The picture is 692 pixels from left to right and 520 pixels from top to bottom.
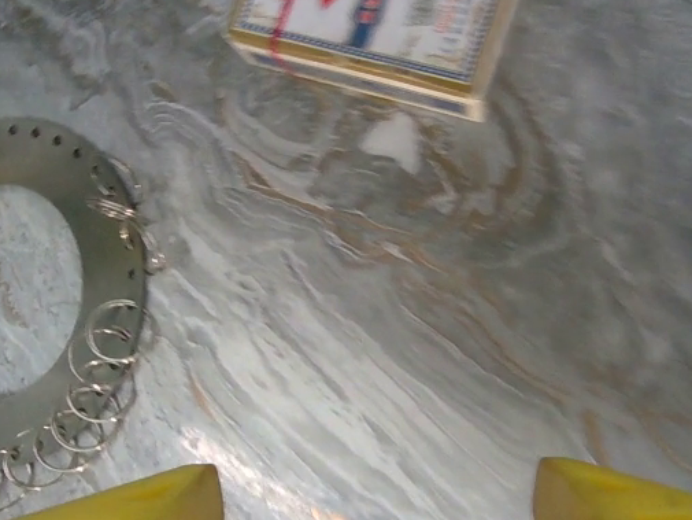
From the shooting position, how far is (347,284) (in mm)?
181

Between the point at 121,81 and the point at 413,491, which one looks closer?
the point at 413,491

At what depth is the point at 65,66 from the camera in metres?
0.227

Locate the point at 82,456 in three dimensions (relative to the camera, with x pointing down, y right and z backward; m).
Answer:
(0.074, -0.100, -0.203)

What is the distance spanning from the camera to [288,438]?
18.0 centimetres

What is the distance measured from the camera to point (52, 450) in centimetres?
20.6

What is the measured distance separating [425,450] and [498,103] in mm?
114

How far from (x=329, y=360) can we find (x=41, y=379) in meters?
0.118

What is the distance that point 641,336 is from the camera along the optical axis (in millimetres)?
152

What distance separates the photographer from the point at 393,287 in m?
0.176

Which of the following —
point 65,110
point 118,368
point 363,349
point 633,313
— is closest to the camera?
point 633,313

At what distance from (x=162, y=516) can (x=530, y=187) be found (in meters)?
0.139

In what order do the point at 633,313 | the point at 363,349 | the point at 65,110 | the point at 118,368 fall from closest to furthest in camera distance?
1. the point at 633,313
2. the point at 363,349
3. the point at 118,368
4. the point at 65,110

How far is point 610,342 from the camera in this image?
154 mm

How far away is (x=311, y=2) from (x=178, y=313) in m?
0.116

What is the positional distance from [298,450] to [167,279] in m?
0.079

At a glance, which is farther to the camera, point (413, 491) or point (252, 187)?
point (252, 187)

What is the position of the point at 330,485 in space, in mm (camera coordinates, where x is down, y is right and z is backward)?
(75, -5, -174)

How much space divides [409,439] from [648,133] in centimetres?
12.0

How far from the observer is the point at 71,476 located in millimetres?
204

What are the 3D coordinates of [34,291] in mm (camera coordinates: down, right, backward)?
(13, -124, -218)

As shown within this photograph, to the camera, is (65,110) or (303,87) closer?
(303,87)

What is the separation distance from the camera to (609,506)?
0.068 m
